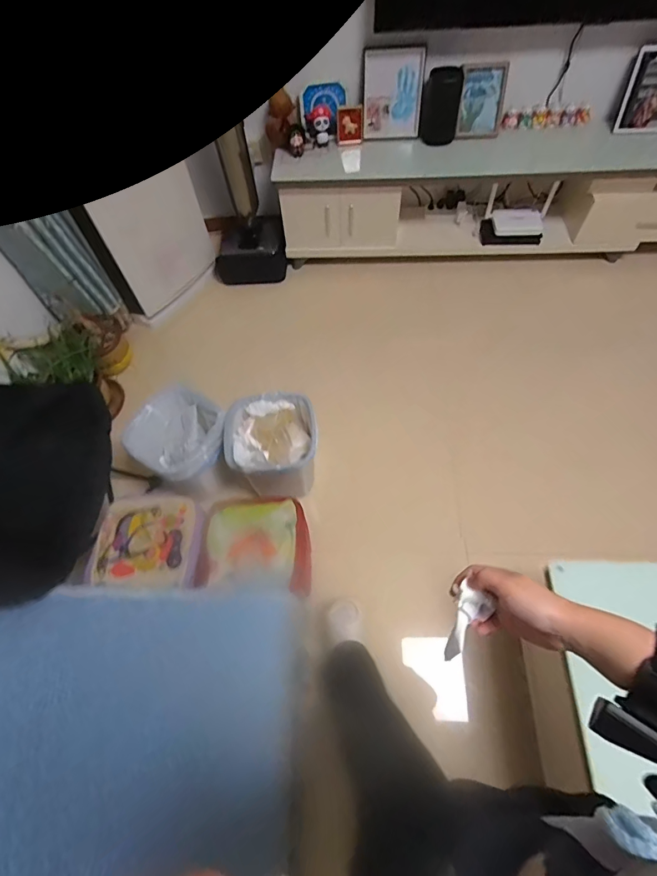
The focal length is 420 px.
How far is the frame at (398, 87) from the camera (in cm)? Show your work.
Opposite edges: (393, 47), (392, 140)
True size ≈ 32.0 cm
Size in pixels = √((393 − 392)² + (140 − 47)²) = 93 px
Distance = focal length × true size / size in pixels = 420 × 32.0 / 93 = 144.5 cm
